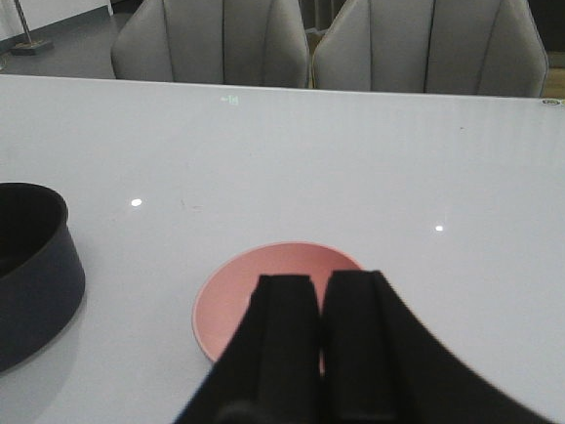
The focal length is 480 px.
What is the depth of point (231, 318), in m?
0.373
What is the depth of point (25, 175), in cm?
65.7
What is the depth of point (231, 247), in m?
0.503
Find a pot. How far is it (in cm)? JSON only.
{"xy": [35, 277], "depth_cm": 37.2}
